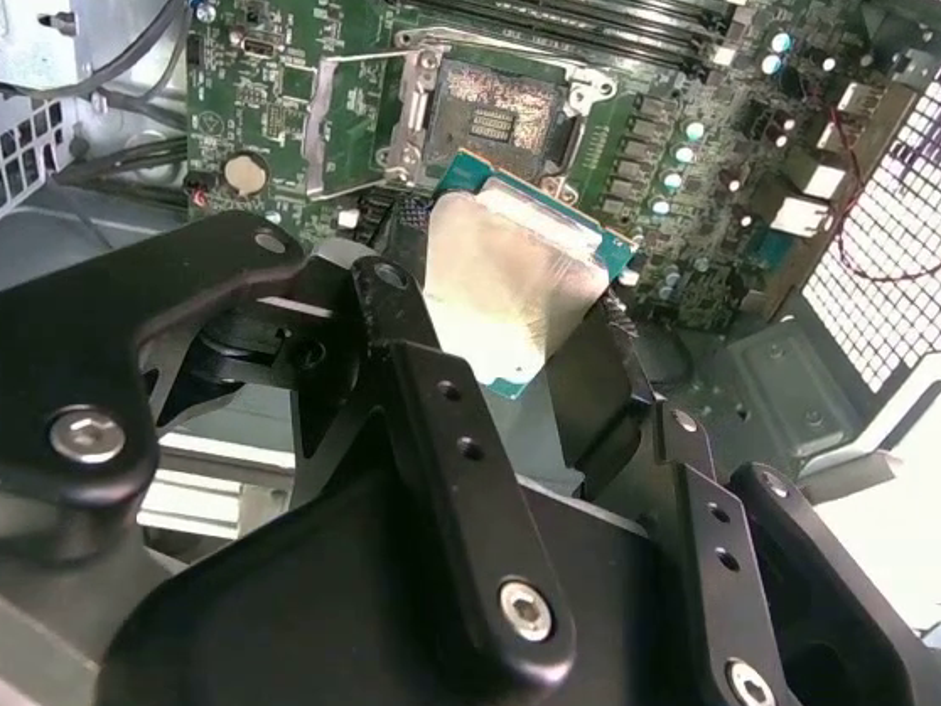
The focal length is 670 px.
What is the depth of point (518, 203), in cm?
13.7
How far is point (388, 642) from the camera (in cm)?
6.1
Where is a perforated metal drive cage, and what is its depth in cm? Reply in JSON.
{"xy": [926, 204], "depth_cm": 25.5}
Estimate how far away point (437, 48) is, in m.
0.294
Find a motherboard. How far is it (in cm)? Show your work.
Position in the image: (641, 66)
Opposite edges: (191, 125), (854, 125)
Span in pixels = 854 − 191 = 663 px
Physical span ≈ 30.7 cm
Depth = focal length × physical span ÷ span in pixels = 670 × 30.7 ÷ 663 = 31.0 cm
